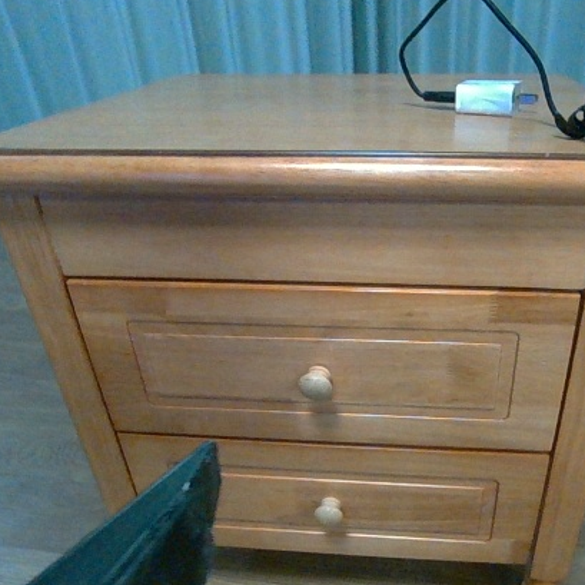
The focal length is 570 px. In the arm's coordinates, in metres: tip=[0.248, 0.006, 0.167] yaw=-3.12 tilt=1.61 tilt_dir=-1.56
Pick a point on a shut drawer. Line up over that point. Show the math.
Shut drawer: pixel (323, 366)
Going straight down, the gripper lands: below the image
Gap right in the image ≈ -0.054 m
Gap up in the image ≈ 0.295 m
Image right, in the arm's axes = (cos(yaw), sin(yaw)) = (cos(-3.12), sin(-3.12)) = (-1.000, -0.022)
Image up, in the arm's axes = (-sin(yaw), cos(yaw)) = (0.022, -1.000)
Move = gap right × image right + gap up × image up = -0.054 × (-1.000, -0.022) + 0.295 × (0.022, -1.000) = (0.060, -0.294) m
New position = tip + move = (0.248, 0.006) + (0.060, -0.294) = (0.308, -0.288) m
Length of the move = √(0.060² + (-0.294)²) = 0.300 m
Lined up to begin with (within 0.02 m)? 0.300 ≥ 0.02, so no
